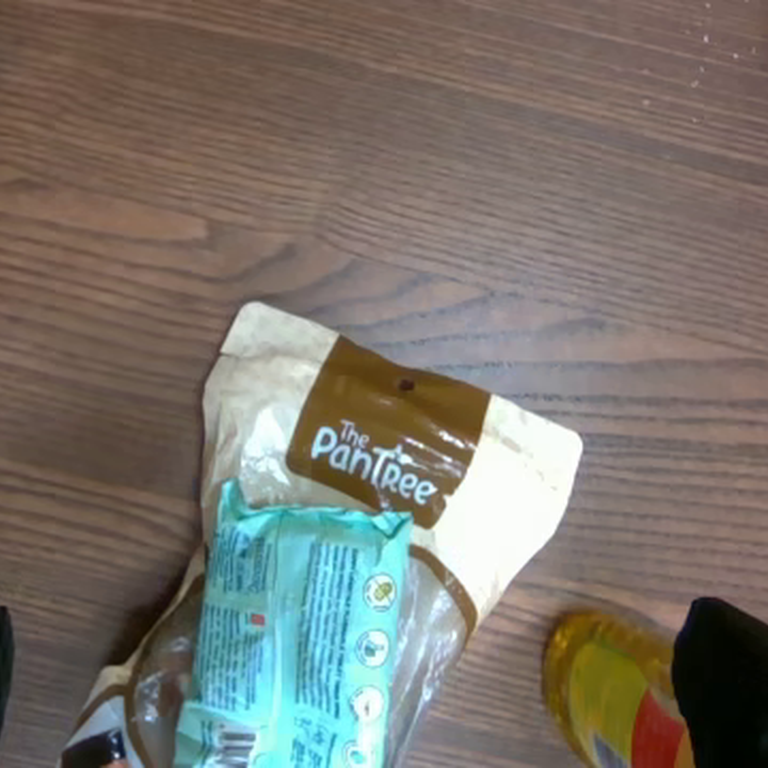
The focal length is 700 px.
<question>How far does the yellow bottle sit from the gripper fingertips, in cm? Roughly is fine. Just the number.</question>
<answer>21</answer>
<question>Figure out the distance from the fingertips to the snack bag @ 344,429. Measure in cm. Roughly is fine. Just the number.</question>
<answer>18</answer>
<question>Is the mint-green packet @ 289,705 leftward or rightward of the gripper?</question>
<answer>left</answer>
<question>Vertical misalignment, gripper frame, to the mint-green packet: how much and which way, in cm? Roughly is fine. Just the number. Use signs: + is up.</question>
<answer>-14</answer>
<question>How much more must the gripper move forward for its fingers to be level with the mint-green packet, in cm? Roughly is fine. Just the number.</question>
<answer>10</answer>
